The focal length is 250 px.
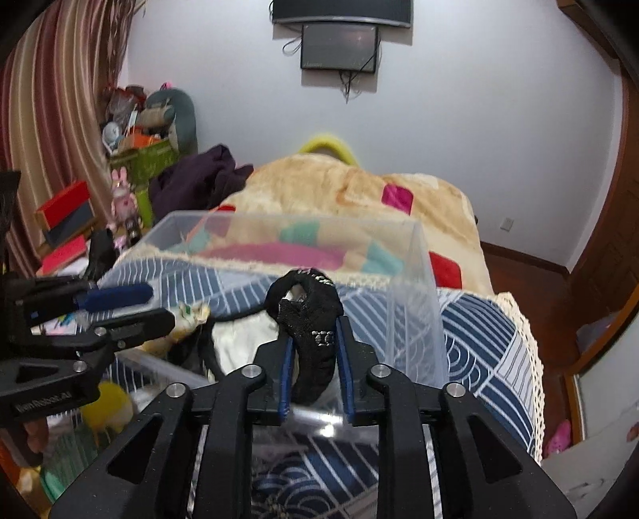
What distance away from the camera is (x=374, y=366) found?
79 millimetres

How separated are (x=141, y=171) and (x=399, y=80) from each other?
1556 mm

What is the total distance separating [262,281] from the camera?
0.26 meters

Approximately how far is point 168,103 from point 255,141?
691mm

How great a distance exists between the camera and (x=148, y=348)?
13.6cm

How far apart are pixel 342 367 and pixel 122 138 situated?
1777mm

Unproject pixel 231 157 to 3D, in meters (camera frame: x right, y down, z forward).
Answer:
(-0.273, -0.363, 0.747)

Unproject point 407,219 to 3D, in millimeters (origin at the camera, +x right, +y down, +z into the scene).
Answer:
(230, -110, 559)

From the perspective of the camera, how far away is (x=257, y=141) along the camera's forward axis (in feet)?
4.58

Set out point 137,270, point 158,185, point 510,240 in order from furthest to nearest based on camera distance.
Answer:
point 510,240, point 158,185, point 137,270

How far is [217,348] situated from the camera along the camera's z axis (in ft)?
0.56

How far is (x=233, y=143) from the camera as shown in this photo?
1434 millimetres

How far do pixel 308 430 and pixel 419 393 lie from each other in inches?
3.94

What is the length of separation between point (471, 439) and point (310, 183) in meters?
0.65

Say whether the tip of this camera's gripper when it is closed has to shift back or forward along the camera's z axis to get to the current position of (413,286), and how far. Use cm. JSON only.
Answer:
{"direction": "forward", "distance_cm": 4.4}

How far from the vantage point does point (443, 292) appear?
8.56 inches

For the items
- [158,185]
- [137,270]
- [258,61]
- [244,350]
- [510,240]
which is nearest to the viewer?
[244,350]

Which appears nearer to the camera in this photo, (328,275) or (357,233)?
(357,233)

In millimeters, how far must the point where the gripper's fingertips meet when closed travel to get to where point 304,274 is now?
33

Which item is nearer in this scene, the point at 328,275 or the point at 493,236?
the point at 328,275

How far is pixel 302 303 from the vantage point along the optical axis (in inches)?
4.70

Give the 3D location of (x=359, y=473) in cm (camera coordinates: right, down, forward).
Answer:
(3.0, 13.4, 11.4)

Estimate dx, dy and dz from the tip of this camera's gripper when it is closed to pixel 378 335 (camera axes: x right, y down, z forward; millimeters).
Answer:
(56, 24, 70)

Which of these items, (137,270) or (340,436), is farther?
(137,270)

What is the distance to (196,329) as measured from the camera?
17.6 centimetres

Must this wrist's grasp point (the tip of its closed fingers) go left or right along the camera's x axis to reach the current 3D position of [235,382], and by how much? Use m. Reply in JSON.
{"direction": "left", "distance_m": 0.026}

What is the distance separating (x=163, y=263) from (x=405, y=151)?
1377 mm
